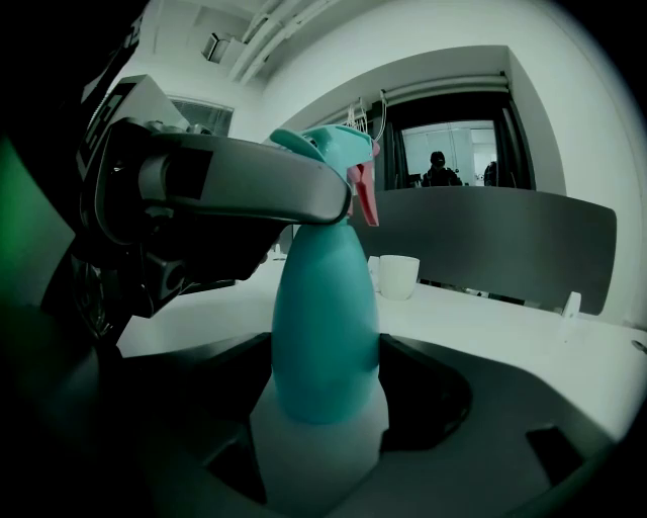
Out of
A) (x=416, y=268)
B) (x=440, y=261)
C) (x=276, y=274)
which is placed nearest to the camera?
(x=416, y=268)

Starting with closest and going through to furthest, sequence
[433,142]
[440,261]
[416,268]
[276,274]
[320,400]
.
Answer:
1. [320,400]
2. [416,268]
3. [440,261]
4. [276,274]
5. [433,142]

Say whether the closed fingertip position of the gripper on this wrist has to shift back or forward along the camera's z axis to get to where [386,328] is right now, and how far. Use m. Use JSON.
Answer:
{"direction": "forward", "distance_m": 0.085}

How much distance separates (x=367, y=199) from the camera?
102mm

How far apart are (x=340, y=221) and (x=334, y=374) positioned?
0.074 metres

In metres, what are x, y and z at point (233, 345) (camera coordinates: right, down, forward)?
(-0.044, 0.042, 0.062)

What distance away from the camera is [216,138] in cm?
3.9

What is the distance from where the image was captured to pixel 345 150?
72 mm

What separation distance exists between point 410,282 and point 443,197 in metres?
0.222

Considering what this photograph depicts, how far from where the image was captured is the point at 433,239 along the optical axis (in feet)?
1.054

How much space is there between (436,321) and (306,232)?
0.803ft

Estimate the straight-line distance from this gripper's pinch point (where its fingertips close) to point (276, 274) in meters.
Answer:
0.371

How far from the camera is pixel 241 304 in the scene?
0.255 m

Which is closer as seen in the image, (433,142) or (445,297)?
(445,297)

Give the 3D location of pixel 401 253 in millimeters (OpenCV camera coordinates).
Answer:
(210, -16, 386)

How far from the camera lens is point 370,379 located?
73mm

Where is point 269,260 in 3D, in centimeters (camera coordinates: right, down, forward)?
(-25.1, 0.5, 68.2)

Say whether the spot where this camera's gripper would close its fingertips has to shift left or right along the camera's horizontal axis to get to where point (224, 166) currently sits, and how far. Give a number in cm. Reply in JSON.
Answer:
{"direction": "left", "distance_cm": 2.6}

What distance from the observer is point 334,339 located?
6.6 cm

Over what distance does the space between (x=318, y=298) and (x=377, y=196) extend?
43.0 cm

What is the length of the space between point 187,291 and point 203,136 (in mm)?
374

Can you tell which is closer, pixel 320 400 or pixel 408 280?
pixel 320 400

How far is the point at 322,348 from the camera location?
0.066 metres

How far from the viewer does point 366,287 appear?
0.075 meters

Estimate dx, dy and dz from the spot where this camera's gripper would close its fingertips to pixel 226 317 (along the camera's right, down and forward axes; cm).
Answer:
(-14.4, 3.7, 10.1)

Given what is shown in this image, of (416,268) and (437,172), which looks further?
(437,172)

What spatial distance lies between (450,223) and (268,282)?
1.521 feet
